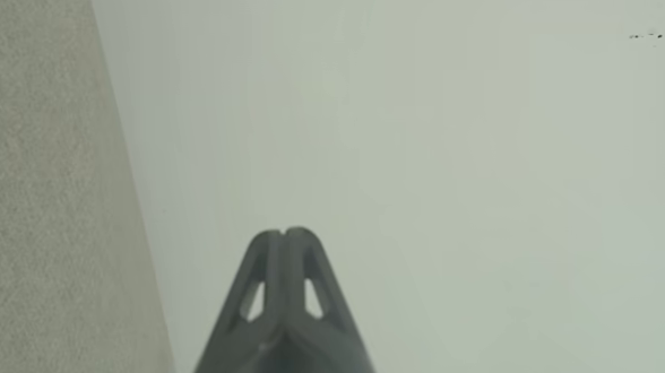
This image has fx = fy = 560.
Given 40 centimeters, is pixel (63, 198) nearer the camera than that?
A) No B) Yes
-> B)
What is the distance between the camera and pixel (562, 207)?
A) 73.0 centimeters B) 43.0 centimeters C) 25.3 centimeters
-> A)
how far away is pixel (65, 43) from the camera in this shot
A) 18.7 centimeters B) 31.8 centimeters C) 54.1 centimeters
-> B)
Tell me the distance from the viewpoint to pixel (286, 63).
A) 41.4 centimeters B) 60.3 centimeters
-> B)
